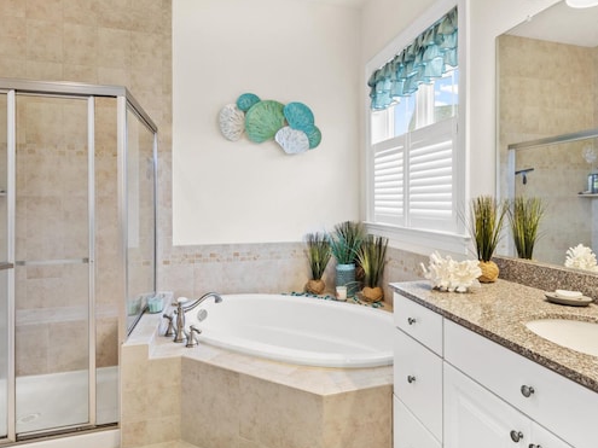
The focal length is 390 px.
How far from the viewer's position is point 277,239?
3.17m

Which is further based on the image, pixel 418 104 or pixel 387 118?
pixel 387 118

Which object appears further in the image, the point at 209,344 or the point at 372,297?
the point at 372,297

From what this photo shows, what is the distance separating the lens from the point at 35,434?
2.05 m

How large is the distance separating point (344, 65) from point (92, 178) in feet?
6.95

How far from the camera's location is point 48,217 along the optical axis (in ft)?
7.51

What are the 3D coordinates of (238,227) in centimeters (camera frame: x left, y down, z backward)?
(47, 2, -310)

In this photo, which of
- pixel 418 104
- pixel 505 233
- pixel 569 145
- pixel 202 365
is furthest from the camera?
pixel 418 104

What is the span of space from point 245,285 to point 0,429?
1570 mm

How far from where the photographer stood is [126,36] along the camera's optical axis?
2842 mm

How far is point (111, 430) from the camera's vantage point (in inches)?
82.6

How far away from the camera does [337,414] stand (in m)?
1.65

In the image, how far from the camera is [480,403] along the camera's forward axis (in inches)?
42.5

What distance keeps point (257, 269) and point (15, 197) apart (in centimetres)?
161

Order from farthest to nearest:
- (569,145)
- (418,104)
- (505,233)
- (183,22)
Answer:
1. (183,22)
2. (418,104)
3. (505,233)
4. (569,145)

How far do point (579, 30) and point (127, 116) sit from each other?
2102mm

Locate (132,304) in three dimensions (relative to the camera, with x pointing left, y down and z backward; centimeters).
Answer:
(93, 45, -228)

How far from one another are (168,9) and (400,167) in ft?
6.82

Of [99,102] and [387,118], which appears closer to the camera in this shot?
[99,102]

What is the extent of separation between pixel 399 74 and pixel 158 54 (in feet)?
5.78

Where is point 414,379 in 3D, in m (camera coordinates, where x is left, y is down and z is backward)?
(-0.44, 0.59, -1.46)

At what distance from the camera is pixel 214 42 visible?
2.99m

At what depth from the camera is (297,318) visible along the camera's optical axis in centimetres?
287
